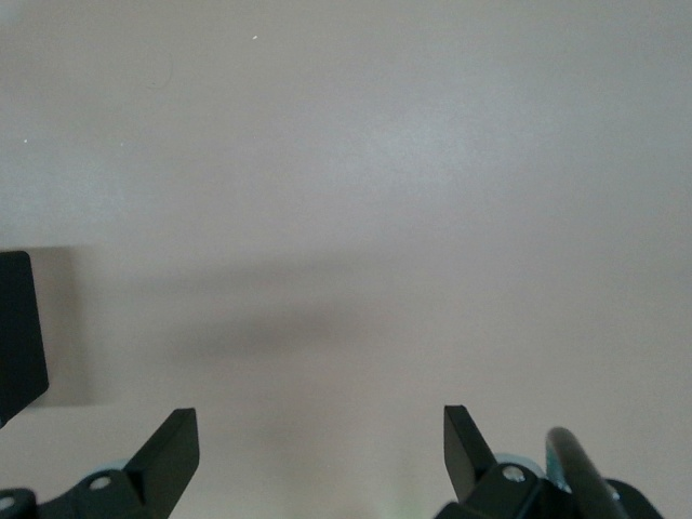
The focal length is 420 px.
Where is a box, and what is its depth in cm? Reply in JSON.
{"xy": [20, 336], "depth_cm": 58.2}
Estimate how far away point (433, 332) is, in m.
0.63
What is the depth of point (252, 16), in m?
0.56
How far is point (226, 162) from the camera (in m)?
0.60
